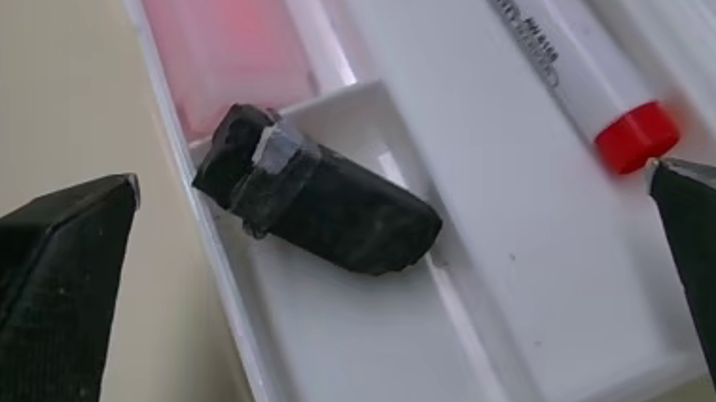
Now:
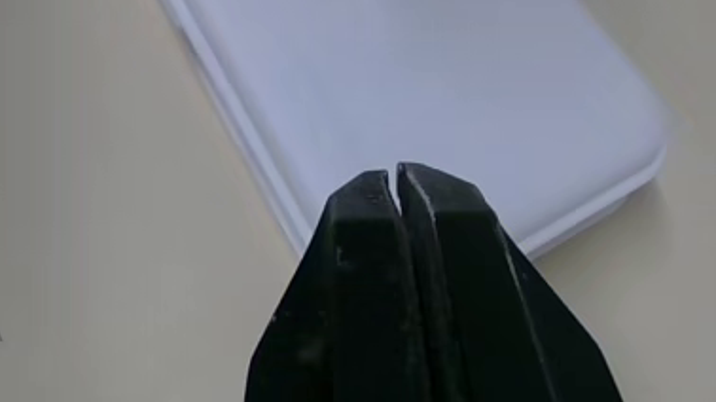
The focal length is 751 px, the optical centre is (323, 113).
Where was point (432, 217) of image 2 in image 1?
on the gripper
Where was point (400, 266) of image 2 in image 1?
on the gripper
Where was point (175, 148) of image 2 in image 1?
hidden
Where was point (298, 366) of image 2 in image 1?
on the gripper
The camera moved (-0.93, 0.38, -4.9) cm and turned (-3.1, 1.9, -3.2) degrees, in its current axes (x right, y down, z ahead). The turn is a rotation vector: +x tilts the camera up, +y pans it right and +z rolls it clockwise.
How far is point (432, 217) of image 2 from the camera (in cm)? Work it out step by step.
Match in image 1: it moves with the camera, so can't triangulate
Estimated depth ≈ 7.3 cm
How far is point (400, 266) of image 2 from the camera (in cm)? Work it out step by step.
Match in image 1: it moves with the camera, so can't triangulate
Estimated depth ≈ 6.9 cm
